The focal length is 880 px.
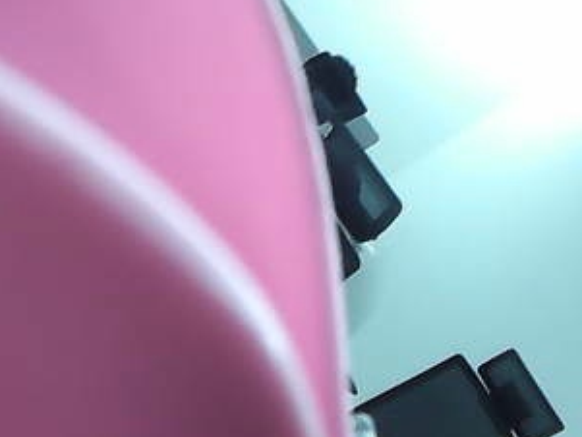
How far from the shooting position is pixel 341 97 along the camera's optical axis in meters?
3.405

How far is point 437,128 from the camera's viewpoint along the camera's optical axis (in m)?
4.781

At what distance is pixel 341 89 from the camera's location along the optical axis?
3.401 metres

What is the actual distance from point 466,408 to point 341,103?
3.995 ft

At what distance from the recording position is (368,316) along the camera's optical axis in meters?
4.292

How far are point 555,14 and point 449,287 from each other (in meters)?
1.604

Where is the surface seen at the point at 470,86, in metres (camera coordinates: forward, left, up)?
(4.696, -0.970, 0.712)

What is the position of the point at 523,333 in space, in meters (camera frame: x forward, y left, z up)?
(3.781, -0.973, -0.477)

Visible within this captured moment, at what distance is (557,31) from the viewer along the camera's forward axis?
460.0 centimetres

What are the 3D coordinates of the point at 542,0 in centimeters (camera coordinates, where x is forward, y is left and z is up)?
(454.5, -132.3, 114.2)

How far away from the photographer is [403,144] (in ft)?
15.719

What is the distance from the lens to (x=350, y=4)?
14.779 feet

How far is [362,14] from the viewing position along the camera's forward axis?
14.855ft

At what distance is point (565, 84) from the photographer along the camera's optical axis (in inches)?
175.97

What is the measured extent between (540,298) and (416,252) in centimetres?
71.2
